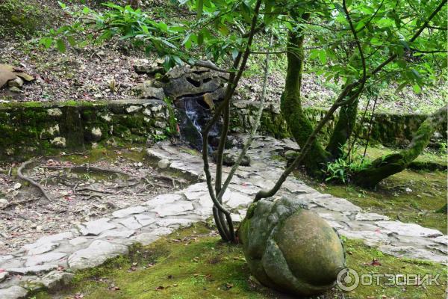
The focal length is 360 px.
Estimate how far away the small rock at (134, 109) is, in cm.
680.9
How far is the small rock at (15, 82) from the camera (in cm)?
635.5
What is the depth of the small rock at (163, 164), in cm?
619.1
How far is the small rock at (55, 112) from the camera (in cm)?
583.8
